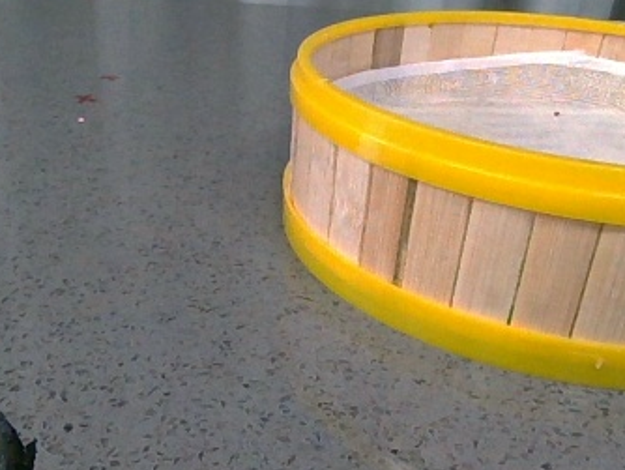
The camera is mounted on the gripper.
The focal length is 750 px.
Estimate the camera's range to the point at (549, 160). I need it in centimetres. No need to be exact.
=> 20 centimetres.
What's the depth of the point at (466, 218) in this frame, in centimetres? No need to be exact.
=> 22 centimetres.
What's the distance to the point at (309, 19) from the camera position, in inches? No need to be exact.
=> 28 inches.
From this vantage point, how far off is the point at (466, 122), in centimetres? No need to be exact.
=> 36 centimetres.
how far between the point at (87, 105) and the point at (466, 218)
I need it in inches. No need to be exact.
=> 12 inches.
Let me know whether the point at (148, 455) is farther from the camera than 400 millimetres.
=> No.
